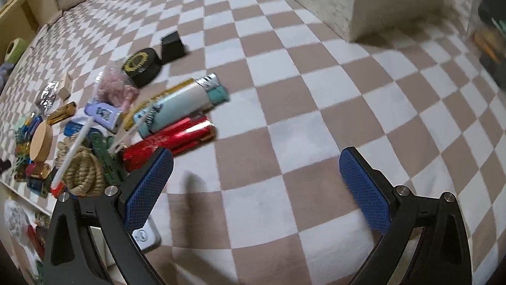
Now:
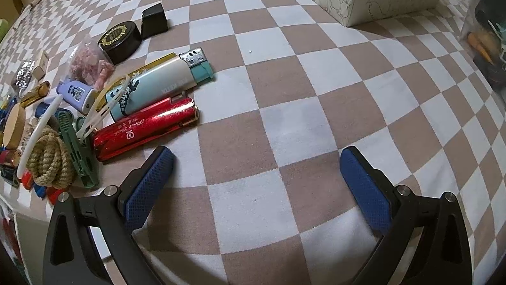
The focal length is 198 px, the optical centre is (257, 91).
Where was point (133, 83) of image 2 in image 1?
[157, 106]
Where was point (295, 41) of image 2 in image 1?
[300, 61]
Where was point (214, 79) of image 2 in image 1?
[228, 100]
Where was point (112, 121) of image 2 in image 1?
[140, 139]
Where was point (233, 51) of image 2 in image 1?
[245, 74]
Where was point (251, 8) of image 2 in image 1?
[260, 31]
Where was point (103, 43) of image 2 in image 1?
[127, 69]
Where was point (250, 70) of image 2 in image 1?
[259, 91]
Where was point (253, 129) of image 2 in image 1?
[261, 143]
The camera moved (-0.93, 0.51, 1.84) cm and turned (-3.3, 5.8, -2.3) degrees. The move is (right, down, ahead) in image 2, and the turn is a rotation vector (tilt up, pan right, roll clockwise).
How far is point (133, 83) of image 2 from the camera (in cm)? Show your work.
Match in image 1: (157, 106)
Lens distortion: too large to triangulate
Estimated depth ≈ 11.6 cm
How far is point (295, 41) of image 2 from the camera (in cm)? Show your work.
Match in image 1: (300, 61)
Lens distortion: small
Corrected for the turn = (300, 61) rotated by (3.3, -5.8, 2.3) degrees = (281, 51)
Parallax in x = 281 - 295 = -14 px
Pixels from centre = 281 - 257 = 24 px
Depth = (focal length · move right - pixels from centre · move ahead) / parallax = (198 · (-0.93) - 24 · 1.84) / (-14) = (-184.14 - 44.16) / (-14) = -228.3 / (-14) = 16.3 cm
